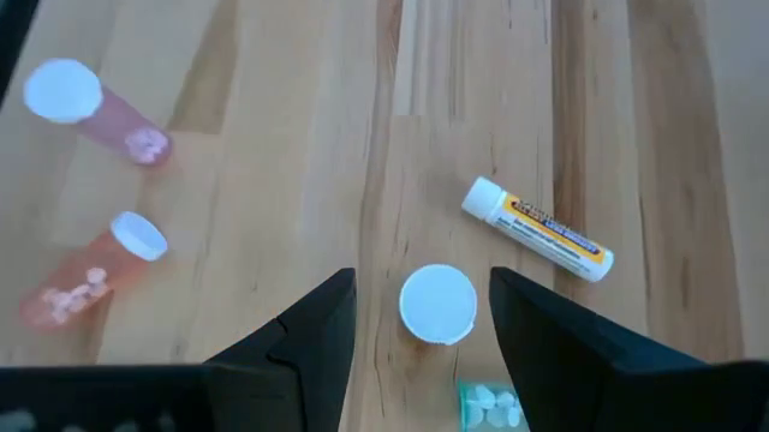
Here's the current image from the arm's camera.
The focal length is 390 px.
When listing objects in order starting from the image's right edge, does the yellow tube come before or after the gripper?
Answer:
before
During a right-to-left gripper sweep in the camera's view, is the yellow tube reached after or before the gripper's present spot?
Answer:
before
